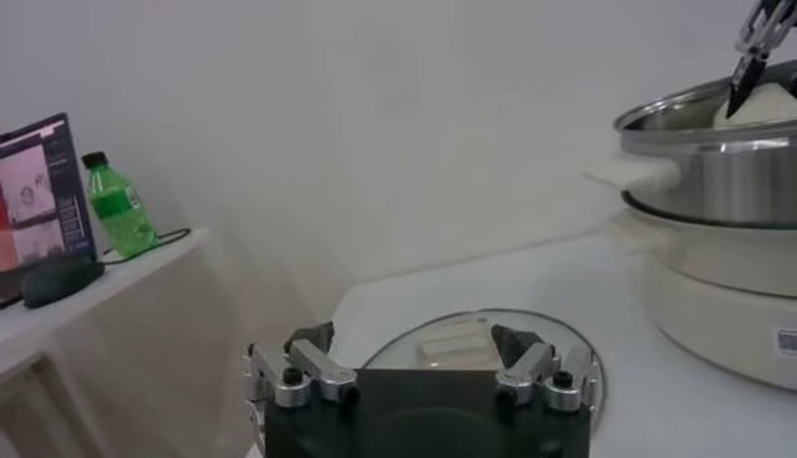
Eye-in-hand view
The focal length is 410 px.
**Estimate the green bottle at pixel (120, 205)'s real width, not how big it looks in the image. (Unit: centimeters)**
6.5

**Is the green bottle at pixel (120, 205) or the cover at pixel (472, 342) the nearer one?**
cover

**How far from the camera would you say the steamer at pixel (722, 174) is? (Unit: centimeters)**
29.5

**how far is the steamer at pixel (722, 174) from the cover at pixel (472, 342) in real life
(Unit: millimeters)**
261

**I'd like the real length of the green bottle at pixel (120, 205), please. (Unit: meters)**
0.167

